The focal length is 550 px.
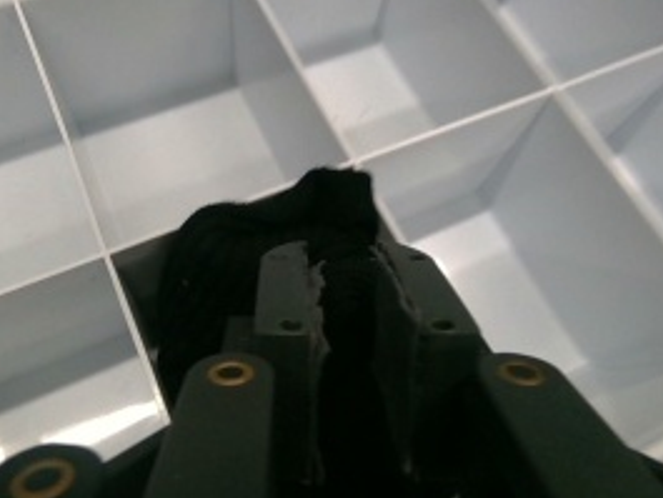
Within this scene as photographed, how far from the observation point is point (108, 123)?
186mm

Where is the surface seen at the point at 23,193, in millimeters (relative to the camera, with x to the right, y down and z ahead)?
(-102, -18, 172)

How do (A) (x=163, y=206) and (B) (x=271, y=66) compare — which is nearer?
(B) (x=271, y=66)

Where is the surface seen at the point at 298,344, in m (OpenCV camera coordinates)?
(-0.005, 0.013, 0.074)

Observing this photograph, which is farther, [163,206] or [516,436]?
[163,206]

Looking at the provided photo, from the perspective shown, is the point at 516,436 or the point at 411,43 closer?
the point at 516,436

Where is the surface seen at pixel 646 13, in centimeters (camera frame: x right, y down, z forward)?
(10.2, -7.7, 18.7)

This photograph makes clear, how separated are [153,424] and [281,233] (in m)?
0.083

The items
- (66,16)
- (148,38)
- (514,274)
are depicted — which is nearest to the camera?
(66,16)

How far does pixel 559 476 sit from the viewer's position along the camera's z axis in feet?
0.178

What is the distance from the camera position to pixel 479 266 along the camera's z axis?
0.188 metres

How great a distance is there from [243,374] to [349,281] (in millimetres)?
32

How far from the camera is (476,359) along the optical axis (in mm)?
75

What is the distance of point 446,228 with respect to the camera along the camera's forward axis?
19.2cm

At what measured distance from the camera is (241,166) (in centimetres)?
18.8

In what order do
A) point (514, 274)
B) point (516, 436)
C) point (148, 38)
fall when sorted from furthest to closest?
point (514, 274) → point (148, 38) → point (516, 436)

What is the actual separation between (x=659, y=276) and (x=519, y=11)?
0.453 ft

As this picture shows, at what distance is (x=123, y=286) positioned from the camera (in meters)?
0.115

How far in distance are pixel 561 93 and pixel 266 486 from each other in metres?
0.137

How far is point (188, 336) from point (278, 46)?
8.7 centimetres

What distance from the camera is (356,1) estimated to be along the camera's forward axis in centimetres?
20.0

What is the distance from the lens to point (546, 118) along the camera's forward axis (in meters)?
0.157

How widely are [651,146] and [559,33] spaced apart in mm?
56
